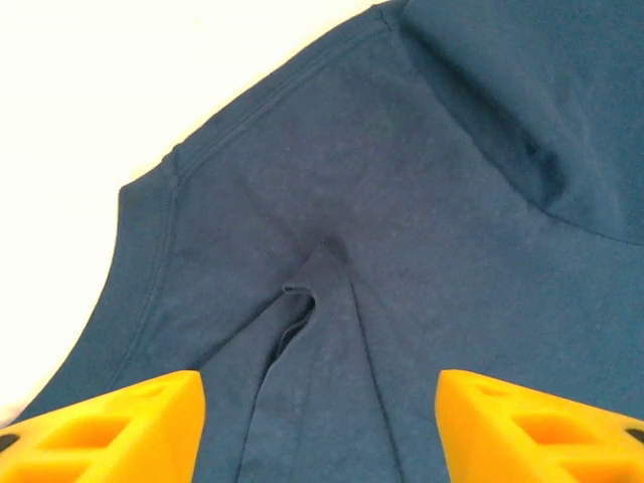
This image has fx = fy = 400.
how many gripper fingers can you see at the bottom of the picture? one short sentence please there are two gripper fingers.
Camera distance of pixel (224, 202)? roughly 191 millimeters
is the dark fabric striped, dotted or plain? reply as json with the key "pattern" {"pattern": "plain"}
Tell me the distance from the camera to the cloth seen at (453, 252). roughly 200 millimeters
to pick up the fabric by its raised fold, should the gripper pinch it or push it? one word pinch
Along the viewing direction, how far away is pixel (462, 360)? roughly 203 millimeters
